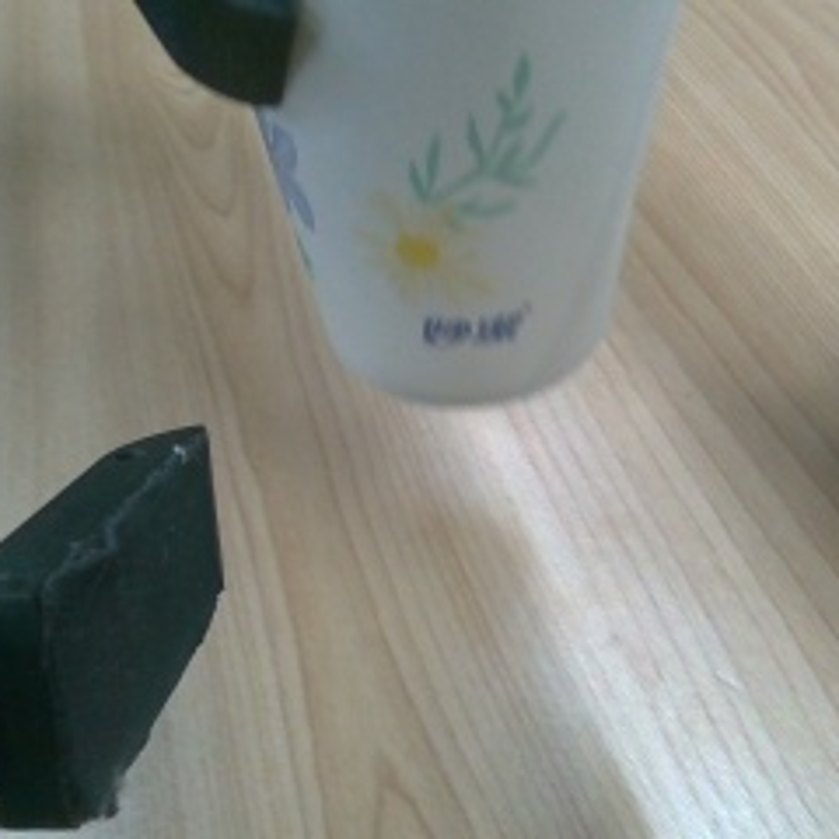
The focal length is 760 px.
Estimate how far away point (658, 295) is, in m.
0.229
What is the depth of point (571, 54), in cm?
8.3
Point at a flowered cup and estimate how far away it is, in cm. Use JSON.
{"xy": [456, 131], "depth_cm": 8.8}
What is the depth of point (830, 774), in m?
0.151
